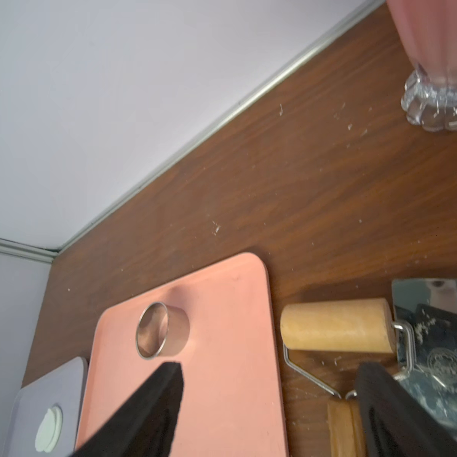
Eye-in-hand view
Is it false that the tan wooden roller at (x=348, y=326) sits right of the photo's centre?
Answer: No
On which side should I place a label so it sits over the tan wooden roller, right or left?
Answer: Right
